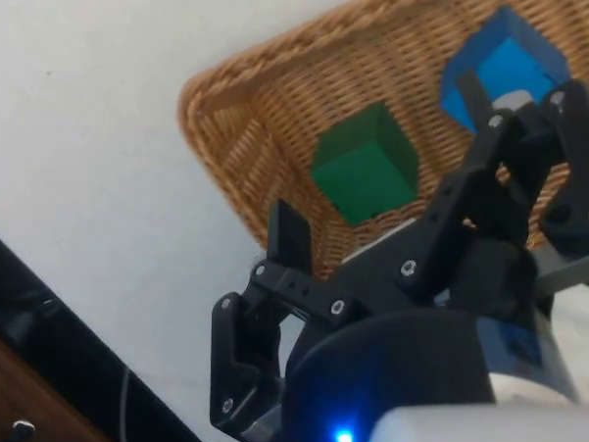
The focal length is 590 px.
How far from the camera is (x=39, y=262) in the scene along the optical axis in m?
0.58

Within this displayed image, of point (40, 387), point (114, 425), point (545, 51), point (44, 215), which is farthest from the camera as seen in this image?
point (114, 425)

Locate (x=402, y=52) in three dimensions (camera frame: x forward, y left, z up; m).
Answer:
(0.373, -0.067, 0.104)

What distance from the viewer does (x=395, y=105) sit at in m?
0.39

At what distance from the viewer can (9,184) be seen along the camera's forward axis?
0.52 metres

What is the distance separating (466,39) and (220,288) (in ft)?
1.03

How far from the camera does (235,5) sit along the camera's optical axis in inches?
15.09

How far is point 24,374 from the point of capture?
30.97 inches

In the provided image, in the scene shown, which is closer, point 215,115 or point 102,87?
point 215,115

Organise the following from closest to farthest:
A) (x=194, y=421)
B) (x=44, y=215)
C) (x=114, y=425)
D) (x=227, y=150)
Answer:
1. (x=227, y=150)
2. (x=44, y=215)
3. (x=194, y=421)
4. (x=114, y=425)

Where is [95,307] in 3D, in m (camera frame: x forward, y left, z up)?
(0.609, 0.203, -0.088)

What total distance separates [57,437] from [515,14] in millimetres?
830

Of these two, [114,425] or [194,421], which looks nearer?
[194,421]

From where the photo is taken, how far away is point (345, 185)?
0.38 m

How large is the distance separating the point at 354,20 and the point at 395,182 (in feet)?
0.33

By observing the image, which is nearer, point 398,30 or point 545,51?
point 545,51

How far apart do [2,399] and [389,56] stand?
2.427 ft

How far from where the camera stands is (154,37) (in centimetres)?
40.8

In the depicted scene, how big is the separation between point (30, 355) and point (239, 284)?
0.40 metres

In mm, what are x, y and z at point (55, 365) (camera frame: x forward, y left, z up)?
(805, 322, -194)

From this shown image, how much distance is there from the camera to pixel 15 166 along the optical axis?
19.96 inches

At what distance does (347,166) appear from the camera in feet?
1.21

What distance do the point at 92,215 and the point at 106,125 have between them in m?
0.10
